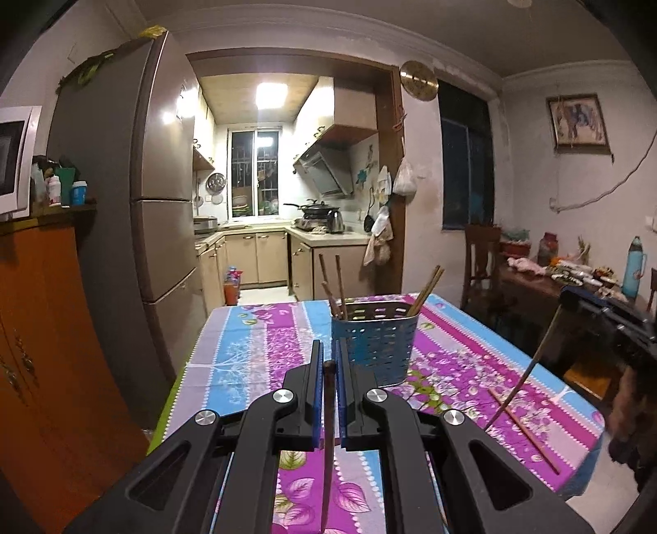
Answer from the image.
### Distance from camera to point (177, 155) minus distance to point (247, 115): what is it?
Approximately -1.85 meters

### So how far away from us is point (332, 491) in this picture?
Approximately 0.23 meters

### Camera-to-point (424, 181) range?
Approximately 1.62 meters

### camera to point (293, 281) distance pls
Approximately 2.85 meters

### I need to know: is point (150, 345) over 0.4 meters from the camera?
Yes

